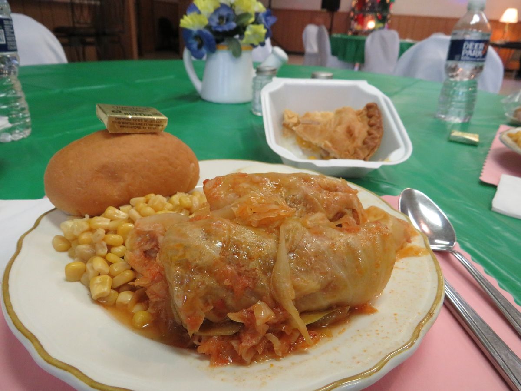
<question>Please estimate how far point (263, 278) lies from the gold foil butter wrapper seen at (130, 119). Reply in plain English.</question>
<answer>approx 6.0 in</answer>
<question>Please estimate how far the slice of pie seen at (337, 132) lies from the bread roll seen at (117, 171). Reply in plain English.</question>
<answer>approx 8.4 in</answer>
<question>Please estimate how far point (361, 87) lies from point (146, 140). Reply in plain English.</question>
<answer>approx 10.4 in</answer>
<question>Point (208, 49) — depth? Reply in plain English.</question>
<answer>Point (208, 49) sits about 20.7 in away.</answer>
